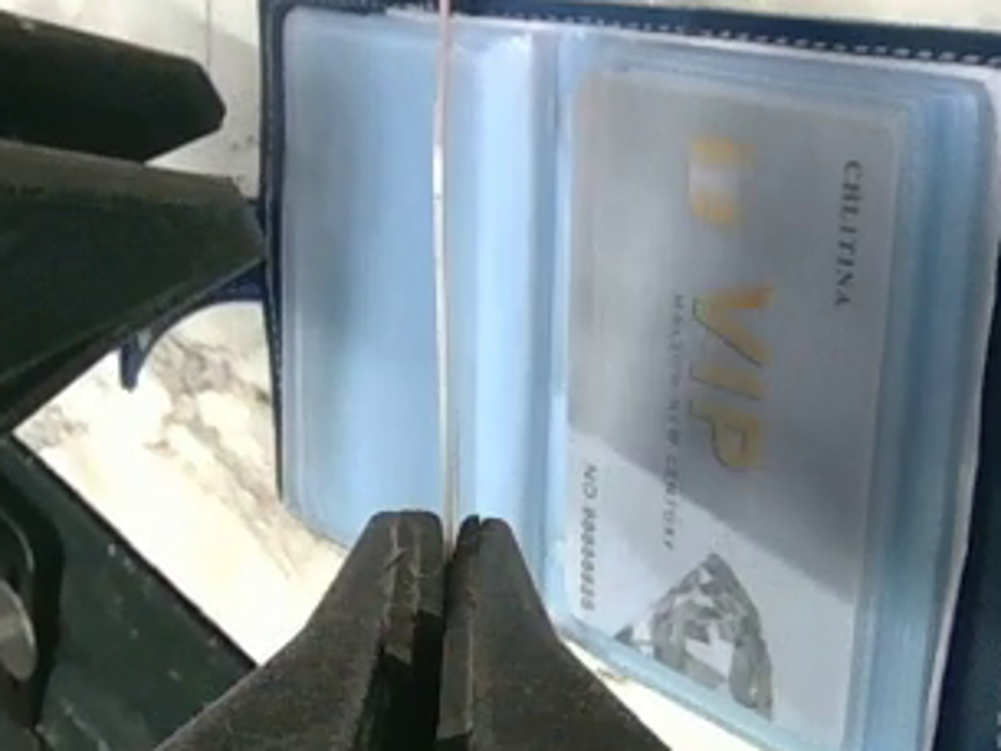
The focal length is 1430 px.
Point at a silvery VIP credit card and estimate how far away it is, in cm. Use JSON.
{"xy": [733, 182], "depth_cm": 18.6}
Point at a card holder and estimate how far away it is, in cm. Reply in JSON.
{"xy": [838, 605], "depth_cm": 18.6}
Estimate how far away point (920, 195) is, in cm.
16.6
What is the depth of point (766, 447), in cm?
19.0
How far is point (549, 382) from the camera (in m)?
0.218
